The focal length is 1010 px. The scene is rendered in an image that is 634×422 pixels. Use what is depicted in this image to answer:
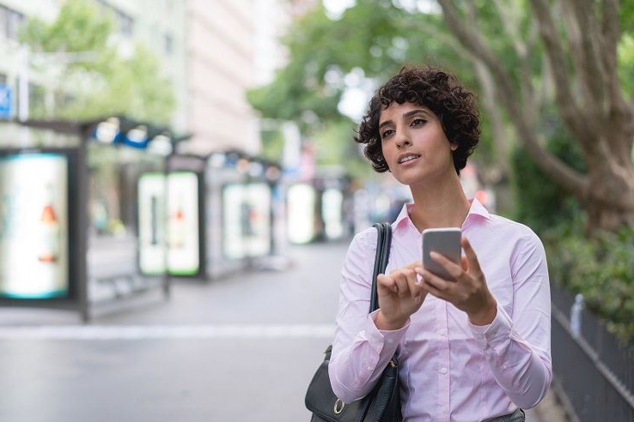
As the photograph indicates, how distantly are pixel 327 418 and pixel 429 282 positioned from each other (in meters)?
0.56

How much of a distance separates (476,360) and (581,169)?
1541 centimetres

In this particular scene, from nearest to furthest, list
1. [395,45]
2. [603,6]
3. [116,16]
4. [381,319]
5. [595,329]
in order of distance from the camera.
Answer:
[381,319]
[595,329]
[603,6]
[395,45]
[116,16]

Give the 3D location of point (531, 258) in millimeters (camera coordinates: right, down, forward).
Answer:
(460, 102, 2166)

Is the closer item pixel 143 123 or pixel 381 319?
pixel 381 319

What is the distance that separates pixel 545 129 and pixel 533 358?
19.5m

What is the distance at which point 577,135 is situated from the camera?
10.9 meters

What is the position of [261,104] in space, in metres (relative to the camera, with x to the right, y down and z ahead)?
(-1.82, -3.52, 33.13)

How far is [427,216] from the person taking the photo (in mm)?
2273

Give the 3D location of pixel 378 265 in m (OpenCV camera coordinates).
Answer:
(0.13, 0.12, 2.20)

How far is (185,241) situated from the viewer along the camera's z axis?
61.4 feet

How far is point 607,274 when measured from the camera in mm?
7368

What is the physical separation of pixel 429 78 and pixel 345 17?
56.7 feet

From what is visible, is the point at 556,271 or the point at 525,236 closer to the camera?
the point at 525,236

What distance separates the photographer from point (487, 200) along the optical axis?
37653 millimetres

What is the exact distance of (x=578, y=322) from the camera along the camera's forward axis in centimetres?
678

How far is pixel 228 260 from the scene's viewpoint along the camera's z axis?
21849 millimetres

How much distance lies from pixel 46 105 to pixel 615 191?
80.6ft

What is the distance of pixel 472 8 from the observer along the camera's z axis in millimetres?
14993

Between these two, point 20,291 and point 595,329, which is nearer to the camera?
point 595,329

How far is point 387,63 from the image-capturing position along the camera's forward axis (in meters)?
27.4

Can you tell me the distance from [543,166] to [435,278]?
36.3 feet

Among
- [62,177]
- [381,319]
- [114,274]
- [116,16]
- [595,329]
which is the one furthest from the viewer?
[116,16]
